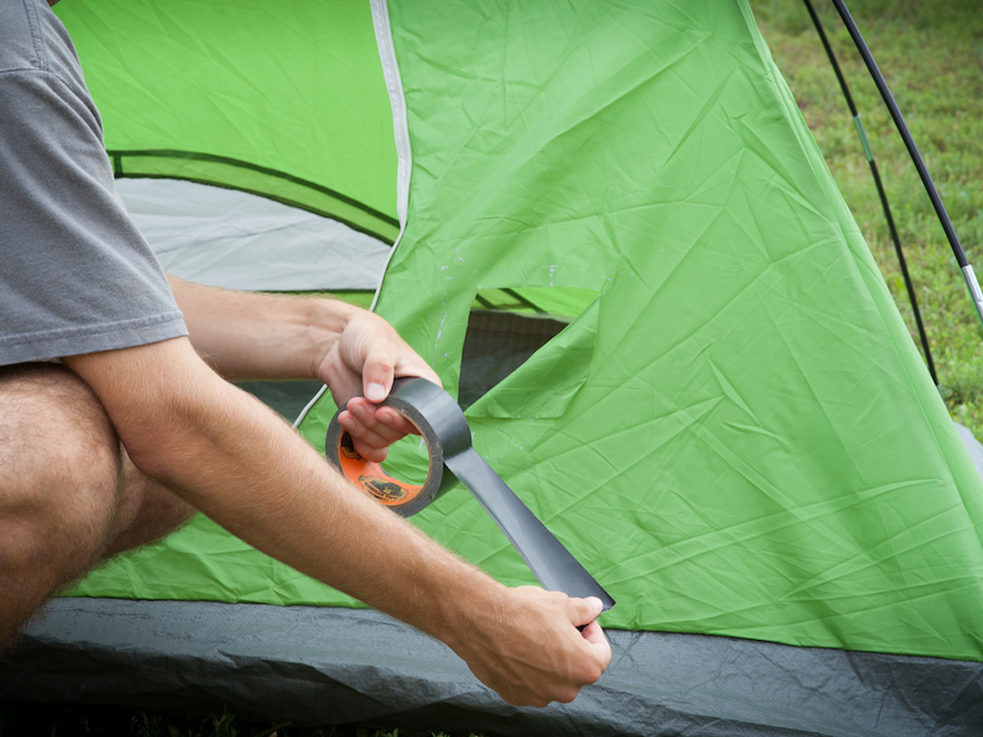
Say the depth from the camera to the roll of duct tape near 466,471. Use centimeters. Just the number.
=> 107.8
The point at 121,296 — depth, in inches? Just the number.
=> 35.9
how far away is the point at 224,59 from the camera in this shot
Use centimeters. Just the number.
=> 138.8
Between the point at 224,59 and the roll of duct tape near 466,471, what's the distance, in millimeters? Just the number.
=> 572
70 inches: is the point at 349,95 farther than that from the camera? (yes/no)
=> no
